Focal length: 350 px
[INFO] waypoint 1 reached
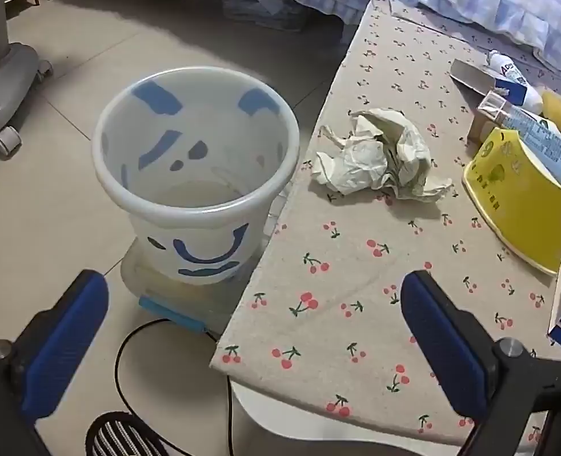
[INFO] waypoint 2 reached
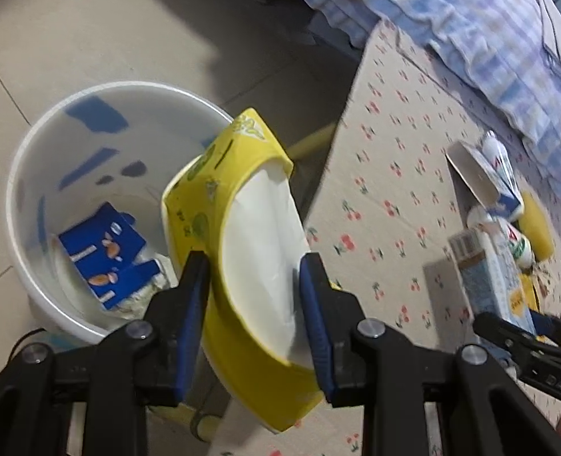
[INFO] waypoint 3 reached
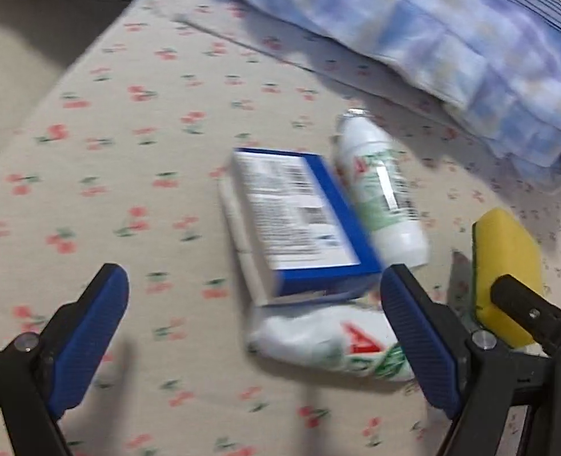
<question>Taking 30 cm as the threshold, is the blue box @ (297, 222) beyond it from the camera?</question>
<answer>No</answer>
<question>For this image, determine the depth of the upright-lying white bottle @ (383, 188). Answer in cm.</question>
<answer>20.5 cm</answer>
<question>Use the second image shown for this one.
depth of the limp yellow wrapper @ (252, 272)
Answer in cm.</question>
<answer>10.4 cm</answer>
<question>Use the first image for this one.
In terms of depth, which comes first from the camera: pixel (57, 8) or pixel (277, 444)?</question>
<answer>Pixel (277, 444)</answer>
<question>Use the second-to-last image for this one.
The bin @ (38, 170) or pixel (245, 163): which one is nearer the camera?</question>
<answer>Pixel (245, 163)</answer>
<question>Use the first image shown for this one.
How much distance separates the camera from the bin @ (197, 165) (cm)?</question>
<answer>44.7 cm</answer>
